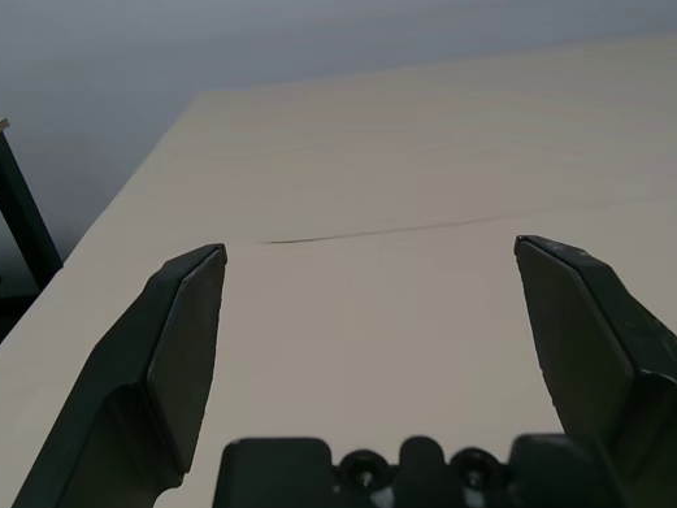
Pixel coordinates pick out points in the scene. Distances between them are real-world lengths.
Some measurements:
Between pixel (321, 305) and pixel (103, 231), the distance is 248 mm.
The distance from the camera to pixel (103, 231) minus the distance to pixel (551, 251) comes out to 369 mm.
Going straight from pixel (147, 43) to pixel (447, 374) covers 995 mm.
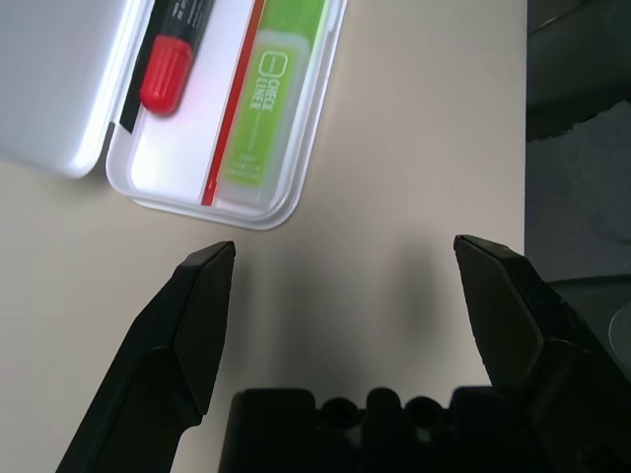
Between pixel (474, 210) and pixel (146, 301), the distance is 146 mm.
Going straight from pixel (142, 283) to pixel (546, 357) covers 155 mm.
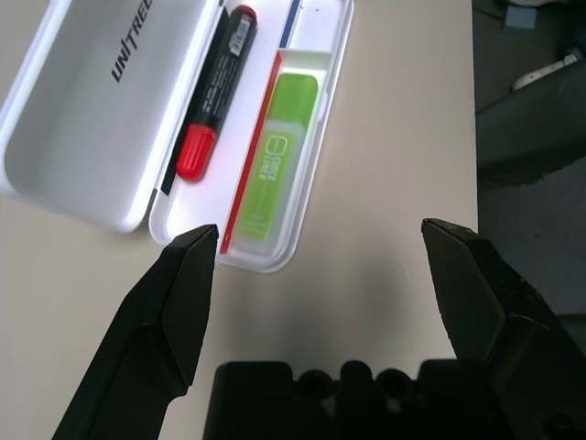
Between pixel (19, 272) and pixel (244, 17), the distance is 215 mm.
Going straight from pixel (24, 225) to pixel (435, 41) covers 286 mm.
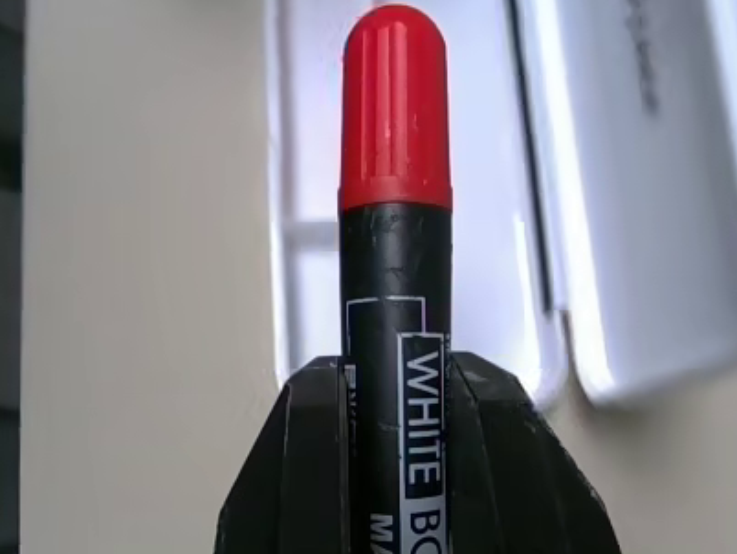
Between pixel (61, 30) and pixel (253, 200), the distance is 92 mm.
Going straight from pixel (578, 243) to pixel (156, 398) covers 138 mm.
